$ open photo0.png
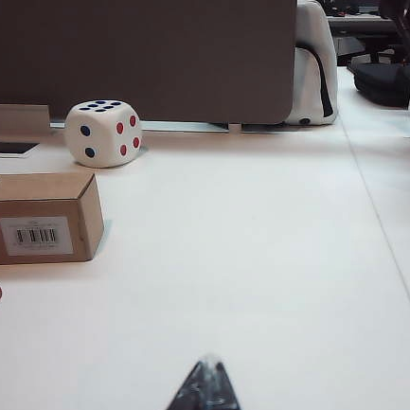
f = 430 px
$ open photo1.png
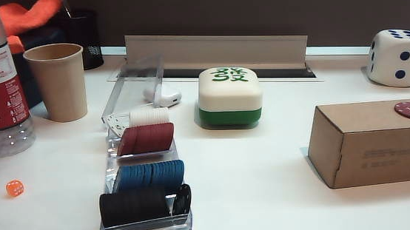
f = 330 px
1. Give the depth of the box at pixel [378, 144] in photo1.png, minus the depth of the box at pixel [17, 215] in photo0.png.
-6cm
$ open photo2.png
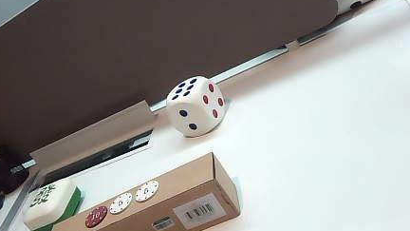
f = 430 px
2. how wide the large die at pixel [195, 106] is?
11cm
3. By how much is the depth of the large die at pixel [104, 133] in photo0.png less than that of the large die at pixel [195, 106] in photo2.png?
15cm
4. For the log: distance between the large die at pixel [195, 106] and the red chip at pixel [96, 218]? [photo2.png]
26cm
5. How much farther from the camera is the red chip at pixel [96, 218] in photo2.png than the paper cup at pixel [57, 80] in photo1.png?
18cm
